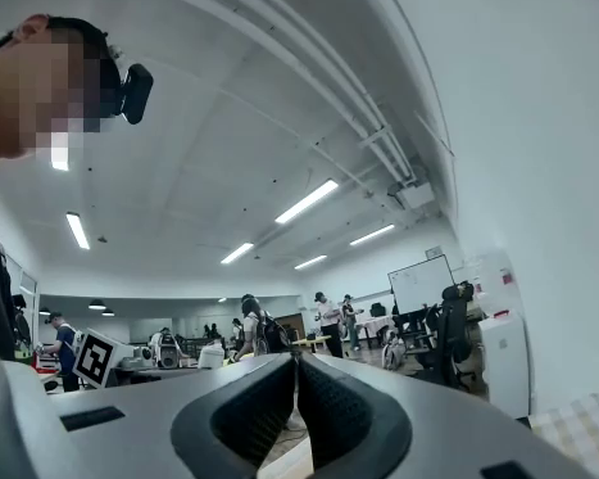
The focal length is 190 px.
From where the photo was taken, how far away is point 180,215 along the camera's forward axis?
3888 mm

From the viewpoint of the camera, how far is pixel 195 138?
2.452 m

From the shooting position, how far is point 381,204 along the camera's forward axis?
4583mm

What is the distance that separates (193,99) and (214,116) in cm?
35.6

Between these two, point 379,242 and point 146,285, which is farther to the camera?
point 379,242

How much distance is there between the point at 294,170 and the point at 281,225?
167.5 centimetres

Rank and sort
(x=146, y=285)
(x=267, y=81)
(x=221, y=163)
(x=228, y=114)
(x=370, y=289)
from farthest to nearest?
(x=370, y=289) → (x=146, y=285) → (x=221, y=163) → (x=228, y=114) → (x=267, y=81)

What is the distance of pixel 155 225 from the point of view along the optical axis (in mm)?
3986

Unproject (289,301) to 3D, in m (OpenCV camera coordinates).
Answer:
(-0.284, 1.706, 5.184)

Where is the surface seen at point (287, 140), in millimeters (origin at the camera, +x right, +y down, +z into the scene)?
(-171, -1508, 2814)

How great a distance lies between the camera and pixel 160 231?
425.9 centimetres

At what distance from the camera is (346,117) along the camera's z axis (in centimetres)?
162.3

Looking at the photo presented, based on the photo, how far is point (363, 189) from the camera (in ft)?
12.964

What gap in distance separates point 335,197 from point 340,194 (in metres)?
0.121

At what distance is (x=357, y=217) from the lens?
5.014 m

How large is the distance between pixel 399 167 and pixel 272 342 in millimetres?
2954

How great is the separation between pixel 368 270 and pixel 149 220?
5.785 metres

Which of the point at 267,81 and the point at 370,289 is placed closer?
the point at 267,81

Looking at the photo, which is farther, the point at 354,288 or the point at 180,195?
the point at 354,288

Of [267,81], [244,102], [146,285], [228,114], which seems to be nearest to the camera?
[244,102]

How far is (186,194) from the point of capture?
340.8 cm

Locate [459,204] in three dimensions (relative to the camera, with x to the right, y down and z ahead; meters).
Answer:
(2.029, -0.478, 2.065)

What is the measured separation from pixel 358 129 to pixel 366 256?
4.243 metres
